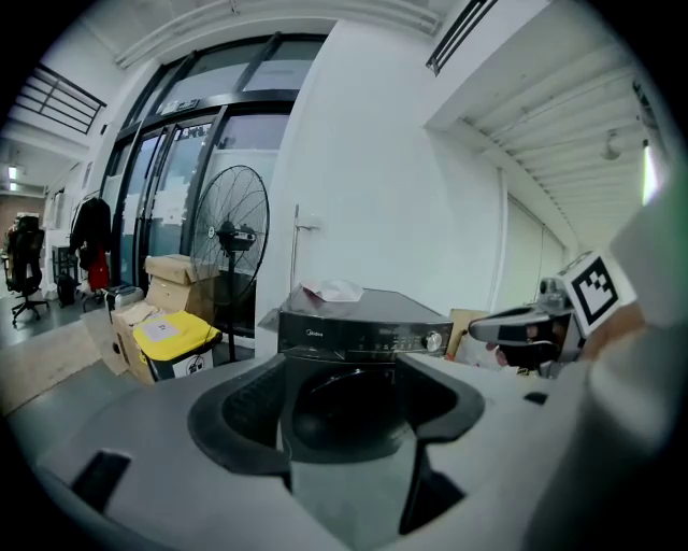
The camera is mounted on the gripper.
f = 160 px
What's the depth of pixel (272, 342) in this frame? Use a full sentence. Pixel (272, 342) sits 115.7cm from the camera.
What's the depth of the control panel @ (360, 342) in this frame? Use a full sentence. The control panel @ (360, 342) sits 45.0cm from the camera.
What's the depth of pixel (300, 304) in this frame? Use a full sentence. Pixel (300, 304) sits 51.4cm from the camera.
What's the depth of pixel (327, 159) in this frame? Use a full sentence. Pixel (327, 159) sits 108.6cm from the camera.
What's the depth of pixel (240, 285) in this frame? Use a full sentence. Pixel (240, 285) sits 137.4cm from the camera.
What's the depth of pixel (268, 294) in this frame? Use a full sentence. Pixel (268, 294) sits 111.8cm from the camera.
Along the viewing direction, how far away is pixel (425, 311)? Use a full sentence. The range from the camera to pixel (425, 311) is 60.8cm.
